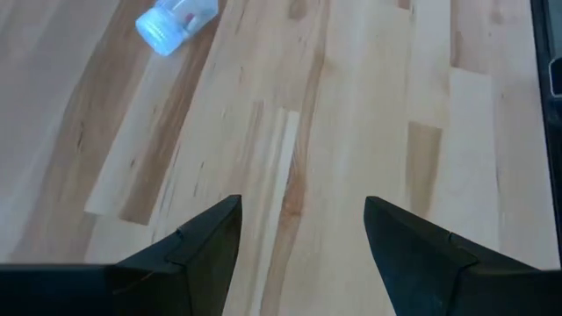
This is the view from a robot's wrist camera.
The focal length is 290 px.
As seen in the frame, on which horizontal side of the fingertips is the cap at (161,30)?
left

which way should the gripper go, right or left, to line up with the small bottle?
left

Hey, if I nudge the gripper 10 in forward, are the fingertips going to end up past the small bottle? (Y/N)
Y

